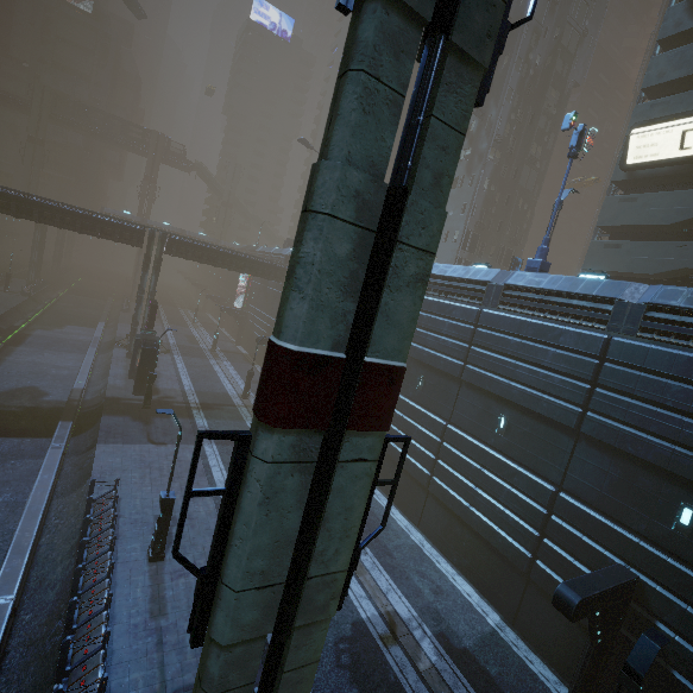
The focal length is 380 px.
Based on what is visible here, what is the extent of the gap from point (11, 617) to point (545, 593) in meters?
17.8

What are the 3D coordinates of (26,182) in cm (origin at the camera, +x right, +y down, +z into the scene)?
(-5212, -2685, 6302)

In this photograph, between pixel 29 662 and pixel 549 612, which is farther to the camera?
pixel 549 612

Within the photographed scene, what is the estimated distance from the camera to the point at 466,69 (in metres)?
5.24

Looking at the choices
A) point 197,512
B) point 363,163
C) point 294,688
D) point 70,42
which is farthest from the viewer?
point 70,42

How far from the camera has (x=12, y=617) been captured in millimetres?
12101

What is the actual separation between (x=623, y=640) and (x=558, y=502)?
13.5ft

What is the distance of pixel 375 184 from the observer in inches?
196

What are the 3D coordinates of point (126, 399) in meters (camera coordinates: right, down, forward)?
(-15.22, 3.67, 26.85)

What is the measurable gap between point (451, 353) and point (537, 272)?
559cm

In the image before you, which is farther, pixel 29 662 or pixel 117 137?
pixel 117 137

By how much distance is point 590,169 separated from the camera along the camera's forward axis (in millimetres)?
69435

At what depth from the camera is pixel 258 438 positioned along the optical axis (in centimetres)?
532

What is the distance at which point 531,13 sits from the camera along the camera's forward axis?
588 centimetres

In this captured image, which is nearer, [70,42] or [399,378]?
[399,378]

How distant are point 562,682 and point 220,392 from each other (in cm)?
2793

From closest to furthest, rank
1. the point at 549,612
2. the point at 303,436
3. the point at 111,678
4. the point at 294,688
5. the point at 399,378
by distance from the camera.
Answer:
the point at 303,436
the point at 399,378
the point at 294,688
the point at 111,678
the point at 549,612

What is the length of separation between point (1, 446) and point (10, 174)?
81.3 metres

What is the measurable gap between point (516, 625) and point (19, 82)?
107144 millimetres

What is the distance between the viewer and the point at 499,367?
55.6ft

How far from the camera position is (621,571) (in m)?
11.6

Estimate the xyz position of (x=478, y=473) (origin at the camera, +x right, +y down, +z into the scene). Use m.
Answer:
(5.98, 5.73, 17.16)

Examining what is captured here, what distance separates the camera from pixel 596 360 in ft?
44.6
